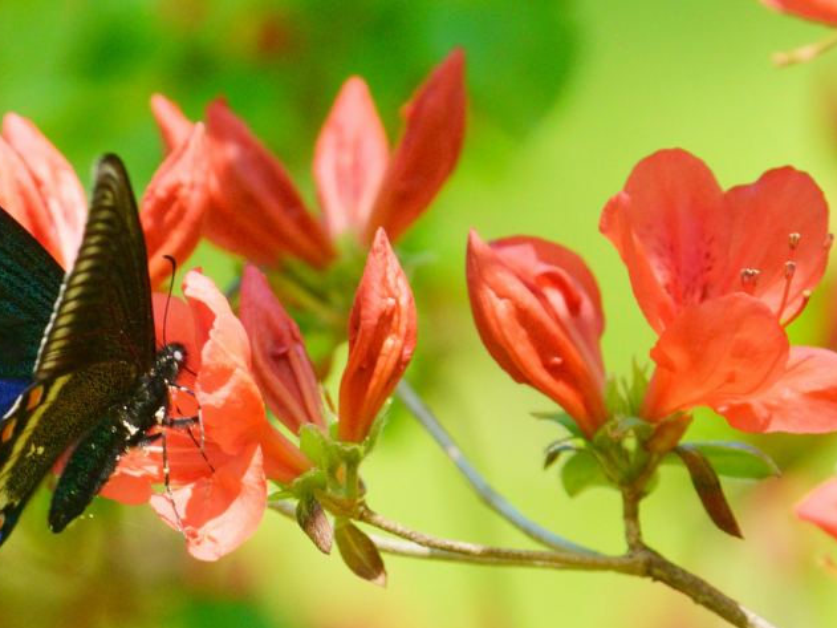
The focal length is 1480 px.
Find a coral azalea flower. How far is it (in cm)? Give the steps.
Location: (735, 296)
Edge pixels: (647, 158), (823, 432)
Apparent size = √((823 - 647)² + (432 - 158)²) = 326 px
True size ≈ 5.0 cm
Distance from the camera = focal length × true size / apparent size = 1480 × 5.0 / 326 = 22.7 cm
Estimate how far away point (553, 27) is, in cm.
31.7
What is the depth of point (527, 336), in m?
0.232
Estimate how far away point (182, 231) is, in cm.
25.7
